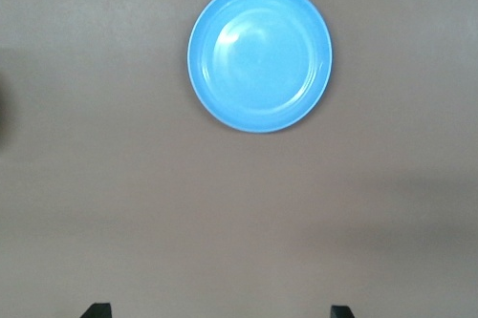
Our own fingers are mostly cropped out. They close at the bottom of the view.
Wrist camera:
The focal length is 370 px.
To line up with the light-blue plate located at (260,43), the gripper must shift right.
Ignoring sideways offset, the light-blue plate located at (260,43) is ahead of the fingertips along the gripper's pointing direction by 0.38 m.
